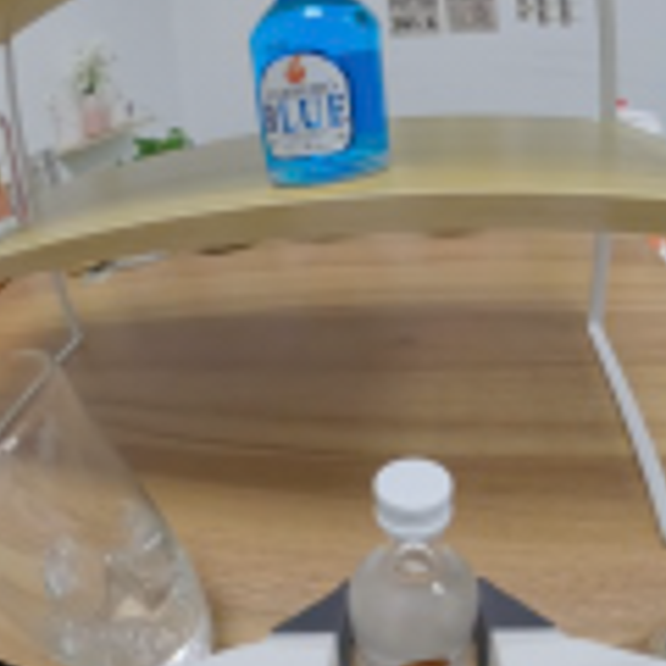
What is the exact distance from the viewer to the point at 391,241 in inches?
21.35

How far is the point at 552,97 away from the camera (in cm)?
158.7

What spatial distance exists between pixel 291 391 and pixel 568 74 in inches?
72.13

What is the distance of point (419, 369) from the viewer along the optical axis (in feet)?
1.06

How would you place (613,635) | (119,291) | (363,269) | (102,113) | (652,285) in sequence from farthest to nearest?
1. (102,113)
2. (119,291)
3. (363,269)
4. (652,285)
5. (613,635)

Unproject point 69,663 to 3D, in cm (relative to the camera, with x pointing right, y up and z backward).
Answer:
(-9.6, -10.9, -11.6)

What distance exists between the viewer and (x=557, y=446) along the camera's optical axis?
239 millimetres

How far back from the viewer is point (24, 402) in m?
0.14

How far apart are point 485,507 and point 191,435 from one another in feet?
0.60

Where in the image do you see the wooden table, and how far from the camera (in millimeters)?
(391, 369), 328 millimeters

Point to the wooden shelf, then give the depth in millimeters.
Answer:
[474,174], 130 millimeters

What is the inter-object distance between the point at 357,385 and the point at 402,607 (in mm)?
220

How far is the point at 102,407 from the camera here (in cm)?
34.0

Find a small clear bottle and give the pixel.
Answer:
[413, 596]

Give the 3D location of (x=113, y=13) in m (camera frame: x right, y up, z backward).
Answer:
(-0.855, 1.168, -1.340)

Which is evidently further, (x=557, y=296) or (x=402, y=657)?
(x=557, y=296)

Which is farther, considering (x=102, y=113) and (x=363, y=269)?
(x=102, y=113)

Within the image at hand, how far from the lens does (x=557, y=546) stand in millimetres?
186

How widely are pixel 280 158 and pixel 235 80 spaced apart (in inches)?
79.28

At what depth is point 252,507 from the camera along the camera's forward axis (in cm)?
23.9

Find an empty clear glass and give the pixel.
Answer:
[41,535]
